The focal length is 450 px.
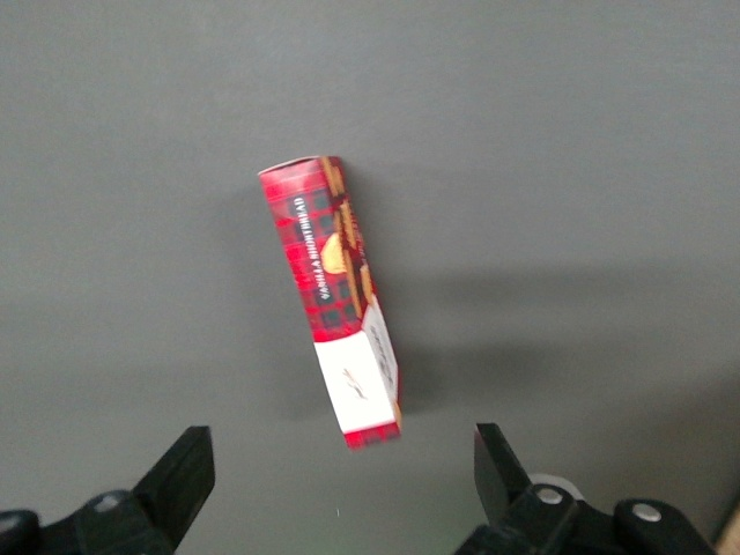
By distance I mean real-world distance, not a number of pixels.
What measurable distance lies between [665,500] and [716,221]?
288 millimetres

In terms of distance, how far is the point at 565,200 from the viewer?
1.265ft

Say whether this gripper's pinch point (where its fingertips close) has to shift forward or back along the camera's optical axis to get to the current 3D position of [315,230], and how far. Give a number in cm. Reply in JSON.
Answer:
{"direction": "forward", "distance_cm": 13.9}

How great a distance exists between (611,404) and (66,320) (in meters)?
0.533

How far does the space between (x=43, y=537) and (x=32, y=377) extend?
1.427 feet

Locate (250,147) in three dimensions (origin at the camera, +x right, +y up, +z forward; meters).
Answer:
(-0.105, 0.116, 0.380)

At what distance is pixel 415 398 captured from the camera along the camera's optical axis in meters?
0.439

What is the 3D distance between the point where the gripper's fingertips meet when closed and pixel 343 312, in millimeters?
158

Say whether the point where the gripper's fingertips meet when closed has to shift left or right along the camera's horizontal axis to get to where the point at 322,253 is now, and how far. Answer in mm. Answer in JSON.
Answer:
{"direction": "left", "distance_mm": 23}

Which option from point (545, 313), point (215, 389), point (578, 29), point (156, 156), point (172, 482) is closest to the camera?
point (172, 482)

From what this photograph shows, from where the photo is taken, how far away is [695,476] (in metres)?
0.454

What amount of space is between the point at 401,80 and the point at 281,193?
15.2cm

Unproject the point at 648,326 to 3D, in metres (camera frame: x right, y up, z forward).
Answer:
(0.255, -0.040, 0.414)

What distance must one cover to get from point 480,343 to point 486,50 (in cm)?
25.2

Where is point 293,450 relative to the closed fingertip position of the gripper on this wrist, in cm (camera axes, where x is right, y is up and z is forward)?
(-7.0, -11.9, 29.5)

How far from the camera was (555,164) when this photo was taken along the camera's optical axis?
1.240 feet

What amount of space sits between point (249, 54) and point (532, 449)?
17.63 inches

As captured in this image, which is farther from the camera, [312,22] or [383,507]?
[383,507]

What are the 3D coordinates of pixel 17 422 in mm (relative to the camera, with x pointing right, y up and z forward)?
(-365, -143, 458)

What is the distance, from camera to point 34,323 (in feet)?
1.404

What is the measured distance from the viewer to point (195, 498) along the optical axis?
13.6 centimetres

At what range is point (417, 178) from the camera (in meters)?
0.384

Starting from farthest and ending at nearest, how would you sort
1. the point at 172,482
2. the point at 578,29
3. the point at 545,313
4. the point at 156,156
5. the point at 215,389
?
the point at 215,389 → the point at 545,313 → the point at 156,156 → the point at 578,29 → the point at 172,482

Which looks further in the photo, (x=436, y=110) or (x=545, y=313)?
(x=545, y=313)

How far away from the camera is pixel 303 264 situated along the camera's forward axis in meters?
0.308

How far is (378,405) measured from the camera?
334mm

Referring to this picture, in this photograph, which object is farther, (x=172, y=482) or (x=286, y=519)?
(x=286, y=519)
